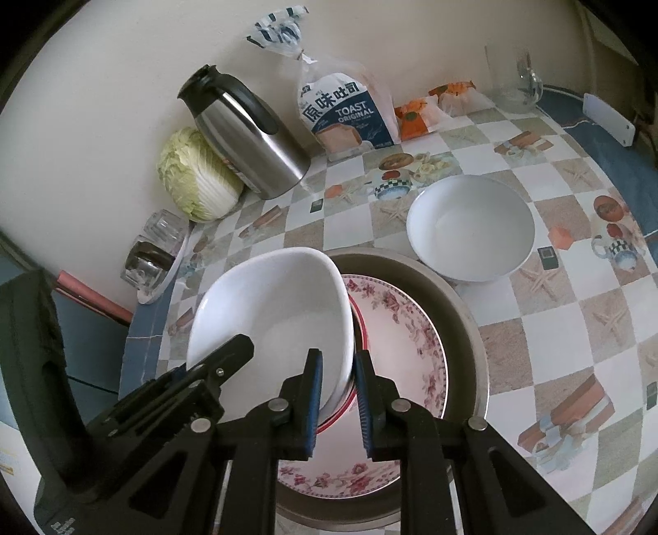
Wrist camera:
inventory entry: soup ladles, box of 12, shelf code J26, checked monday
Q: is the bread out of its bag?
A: no, it's still bagged
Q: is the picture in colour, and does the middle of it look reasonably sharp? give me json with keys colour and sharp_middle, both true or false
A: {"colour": true, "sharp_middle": true}
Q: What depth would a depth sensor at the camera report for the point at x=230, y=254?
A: 42.2 cm
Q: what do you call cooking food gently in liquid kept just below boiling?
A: simmering
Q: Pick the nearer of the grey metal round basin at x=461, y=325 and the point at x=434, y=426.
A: The point at x=434, y=426
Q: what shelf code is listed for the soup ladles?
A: The soup ladles are listed under shelf code J26.
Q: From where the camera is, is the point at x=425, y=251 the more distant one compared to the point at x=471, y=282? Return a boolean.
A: True
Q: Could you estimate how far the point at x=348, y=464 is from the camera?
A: 15.9 cm
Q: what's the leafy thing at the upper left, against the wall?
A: a napa cabbage
